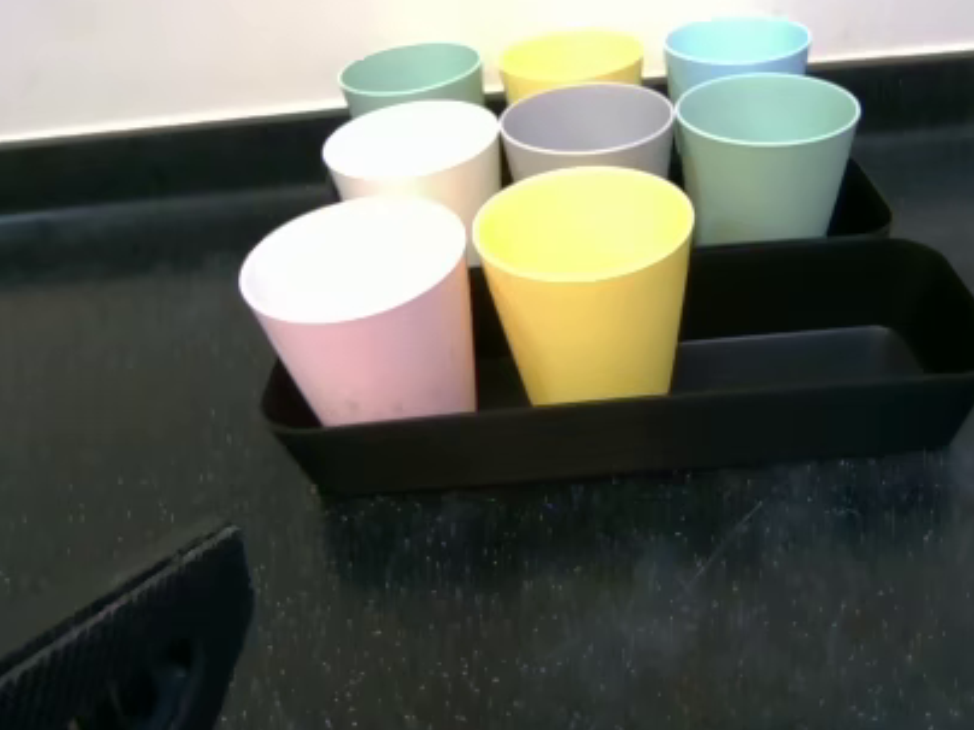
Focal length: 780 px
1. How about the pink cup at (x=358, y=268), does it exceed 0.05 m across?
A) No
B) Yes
B
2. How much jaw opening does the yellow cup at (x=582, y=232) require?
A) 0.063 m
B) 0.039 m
A
